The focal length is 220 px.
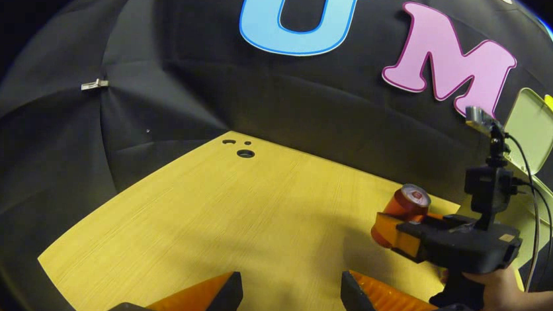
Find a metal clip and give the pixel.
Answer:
(94, 84)

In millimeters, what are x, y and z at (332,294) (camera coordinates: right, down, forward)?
(83, 236, 247)

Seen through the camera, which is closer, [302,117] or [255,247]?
[255,247]

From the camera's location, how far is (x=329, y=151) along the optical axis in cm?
64.7

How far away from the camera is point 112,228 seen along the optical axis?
0.28 metres

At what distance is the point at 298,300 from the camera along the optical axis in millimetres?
233

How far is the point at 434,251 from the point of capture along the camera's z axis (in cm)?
13.6

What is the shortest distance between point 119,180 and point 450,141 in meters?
1.12

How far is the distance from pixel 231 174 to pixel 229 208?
140mm

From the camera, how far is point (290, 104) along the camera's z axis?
23.60 inches

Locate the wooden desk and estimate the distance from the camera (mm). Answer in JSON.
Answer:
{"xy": [237, 229], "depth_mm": 352}

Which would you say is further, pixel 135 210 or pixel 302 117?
pixel 302 117

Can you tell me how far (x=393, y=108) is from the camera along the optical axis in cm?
48.8

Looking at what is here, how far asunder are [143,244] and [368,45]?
66.8cm

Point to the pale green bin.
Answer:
(552, 206)

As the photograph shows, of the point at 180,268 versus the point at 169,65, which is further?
the point at 169,65

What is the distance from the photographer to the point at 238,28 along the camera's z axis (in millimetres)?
491

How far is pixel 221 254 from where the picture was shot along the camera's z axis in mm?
294

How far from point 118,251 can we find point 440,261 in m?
0.43

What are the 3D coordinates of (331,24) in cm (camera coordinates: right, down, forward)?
(12.4, -37.8, 42.0)
